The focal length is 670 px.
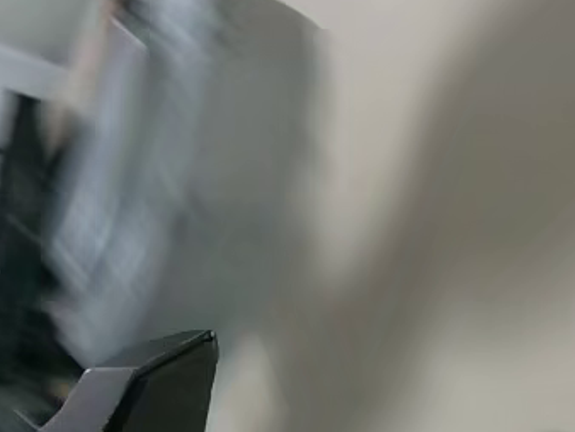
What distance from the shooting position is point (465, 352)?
0.166 meters

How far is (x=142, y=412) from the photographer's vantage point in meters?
0.073

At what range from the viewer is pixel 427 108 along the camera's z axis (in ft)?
0.690

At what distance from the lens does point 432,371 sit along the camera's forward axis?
17.4 centimetres

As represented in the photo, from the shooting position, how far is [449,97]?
202mm

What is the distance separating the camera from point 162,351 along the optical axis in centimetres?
8.7

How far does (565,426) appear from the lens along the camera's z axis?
0.420 ft
